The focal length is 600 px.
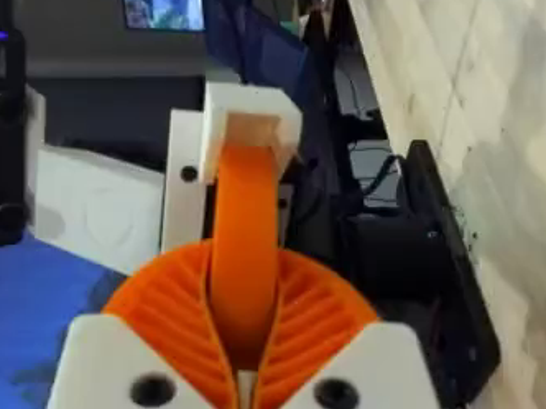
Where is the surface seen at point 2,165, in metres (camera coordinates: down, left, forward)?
(-0.022, 0.152, 0.328)

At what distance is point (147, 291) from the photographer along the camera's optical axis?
13.7 cm

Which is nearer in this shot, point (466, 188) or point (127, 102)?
point (466, 188)

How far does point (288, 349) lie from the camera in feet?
0.41

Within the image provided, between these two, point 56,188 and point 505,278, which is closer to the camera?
point 56,188

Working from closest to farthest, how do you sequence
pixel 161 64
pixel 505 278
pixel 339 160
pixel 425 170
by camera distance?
pixel 505 278
pixel 425 170
pixel 339 160
pixel 161 64

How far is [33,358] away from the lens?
2.05m

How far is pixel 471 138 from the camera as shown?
412mm

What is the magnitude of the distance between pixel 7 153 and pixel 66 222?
53 mm

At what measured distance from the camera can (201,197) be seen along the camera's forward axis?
0.901 ft

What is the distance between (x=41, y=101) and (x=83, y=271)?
2.06 m

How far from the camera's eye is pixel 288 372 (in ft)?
0.39

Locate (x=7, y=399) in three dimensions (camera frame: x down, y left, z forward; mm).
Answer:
(663, 899, 1952)

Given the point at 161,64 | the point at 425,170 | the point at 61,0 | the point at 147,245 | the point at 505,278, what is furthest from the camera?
the point at 161,64

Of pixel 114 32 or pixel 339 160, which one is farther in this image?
pixel 114 32

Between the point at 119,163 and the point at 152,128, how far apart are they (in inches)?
103.46

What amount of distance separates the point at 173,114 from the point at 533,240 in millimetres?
205

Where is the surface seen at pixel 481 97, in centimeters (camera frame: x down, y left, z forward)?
(-6.8, -13.2, 39.8)

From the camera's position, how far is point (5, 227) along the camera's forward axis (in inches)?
13.30

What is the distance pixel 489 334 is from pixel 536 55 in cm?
16.6

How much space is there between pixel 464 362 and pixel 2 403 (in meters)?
1.95

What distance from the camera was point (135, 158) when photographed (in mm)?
335

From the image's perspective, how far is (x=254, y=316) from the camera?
138 millimetres
